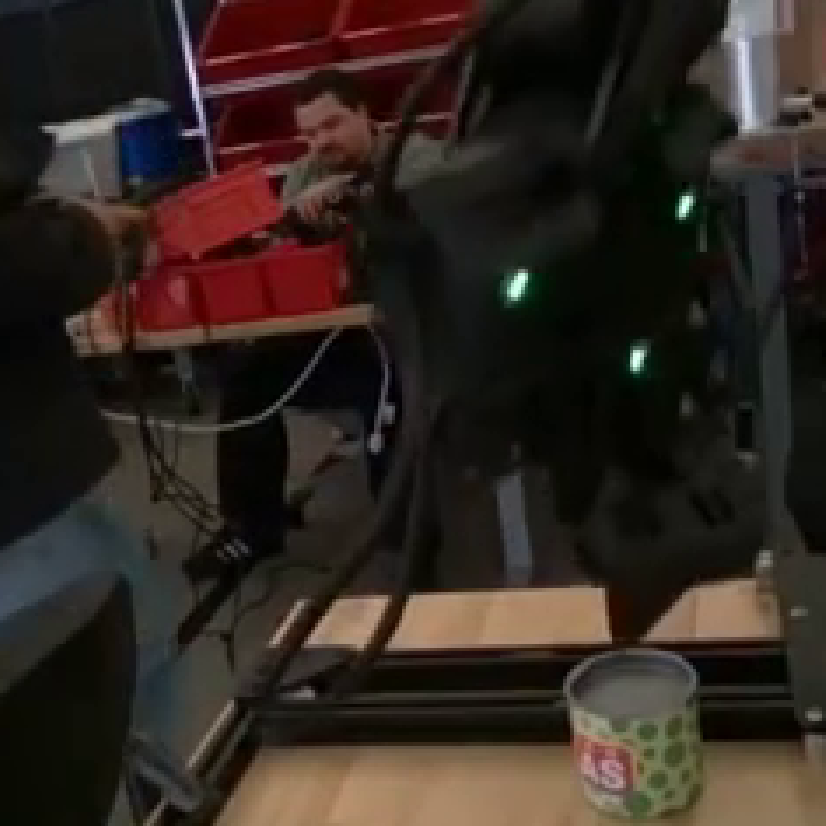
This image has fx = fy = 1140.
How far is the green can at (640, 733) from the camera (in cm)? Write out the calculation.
Physical size ≈ 6.0 cm
Endpoints: (571, 738), (697, 729)
Apparent size = √((697 − 571)² + (738 − 729)²) = 126 px
Depth = focal length × physical size ÷ apparent size = 1140 × 6.0 ÷ 126 = 54.3 cm
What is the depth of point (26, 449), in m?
1.118
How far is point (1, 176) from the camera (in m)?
1.032
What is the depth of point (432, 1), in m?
3.573
